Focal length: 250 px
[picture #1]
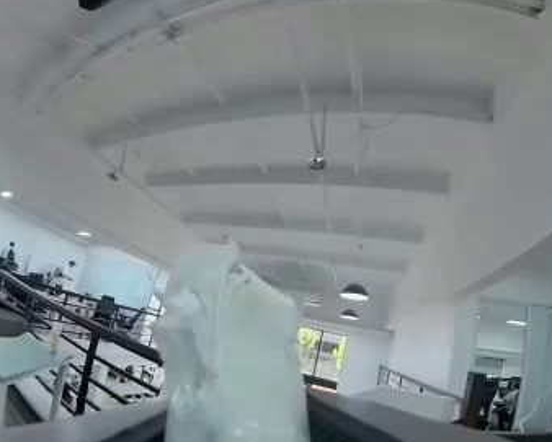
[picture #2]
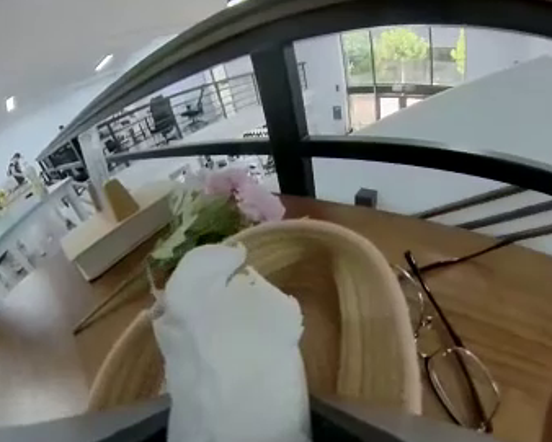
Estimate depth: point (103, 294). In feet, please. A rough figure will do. 1 ft
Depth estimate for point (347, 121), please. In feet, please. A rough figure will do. 25 ft
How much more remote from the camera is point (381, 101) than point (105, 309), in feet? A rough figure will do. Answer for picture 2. 21 ft
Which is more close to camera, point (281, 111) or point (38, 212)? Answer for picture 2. point (281, 111)
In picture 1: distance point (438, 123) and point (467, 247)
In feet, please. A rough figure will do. 5 ft
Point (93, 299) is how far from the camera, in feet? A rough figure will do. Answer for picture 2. 1 ft
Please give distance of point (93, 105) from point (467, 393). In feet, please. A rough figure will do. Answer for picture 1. 18 ft
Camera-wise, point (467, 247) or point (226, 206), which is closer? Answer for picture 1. point (467, 247)
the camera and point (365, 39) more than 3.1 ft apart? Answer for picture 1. yep
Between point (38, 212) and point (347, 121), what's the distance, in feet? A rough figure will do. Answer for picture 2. 27 ft
